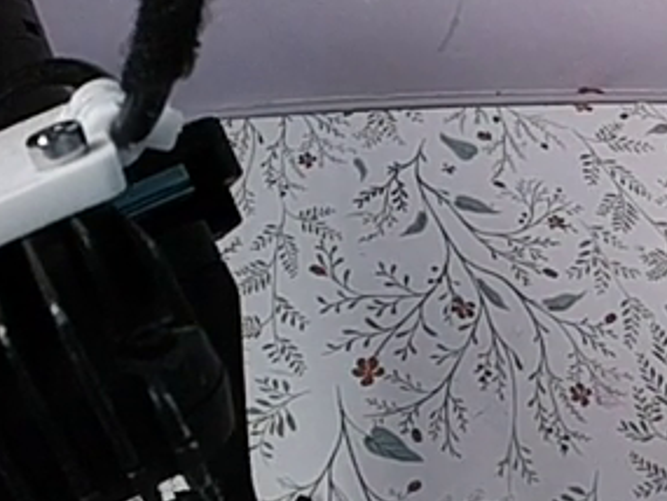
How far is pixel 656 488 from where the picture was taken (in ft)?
1.337

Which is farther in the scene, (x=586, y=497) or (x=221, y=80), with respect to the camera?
(x=221, y=80)

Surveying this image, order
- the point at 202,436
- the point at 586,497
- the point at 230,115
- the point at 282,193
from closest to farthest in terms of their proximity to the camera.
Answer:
the point at 202,436
the point at 586,497
the point at 282,193
the point at 230,115

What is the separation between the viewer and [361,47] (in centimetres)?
65.5

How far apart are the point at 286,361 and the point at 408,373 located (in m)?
0.071

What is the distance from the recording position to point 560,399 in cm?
44.6

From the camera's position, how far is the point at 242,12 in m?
0.615

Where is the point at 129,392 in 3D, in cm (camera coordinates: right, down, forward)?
(-1.9, 1.3, 7.1)

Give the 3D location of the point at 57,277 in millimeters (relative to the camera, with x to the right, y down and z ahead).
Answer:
(-28, 3, 76)

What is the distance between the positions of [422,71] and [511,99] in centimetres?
8.4

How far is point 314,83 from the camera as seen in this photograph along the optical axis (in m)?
0.676

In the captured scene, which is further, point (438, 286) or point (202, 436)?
point (438, 286)

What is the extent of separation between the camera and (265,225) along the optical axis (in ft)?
1.732

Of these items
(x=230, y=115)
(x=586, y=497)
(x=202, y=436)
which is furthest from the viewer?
(x=230, y=115)

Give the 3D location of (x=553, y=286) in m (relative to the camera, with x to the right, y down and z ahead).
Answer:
(0.142, 0.023, 0.502)

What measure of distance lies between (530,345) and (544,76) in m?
0.323

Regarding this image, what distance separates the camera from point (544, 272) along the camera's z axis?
1.671ft

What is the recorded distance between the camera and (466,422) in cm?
43.5

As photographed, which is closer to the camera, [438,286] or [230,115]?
[438,286]

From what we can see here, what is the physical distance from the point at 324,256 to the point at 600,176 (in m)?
0.222

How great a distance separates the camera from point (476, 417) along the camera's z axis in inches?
17.23

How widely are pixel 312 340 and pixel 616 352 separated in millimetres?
188

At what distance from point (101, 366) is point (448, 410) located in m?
0.387
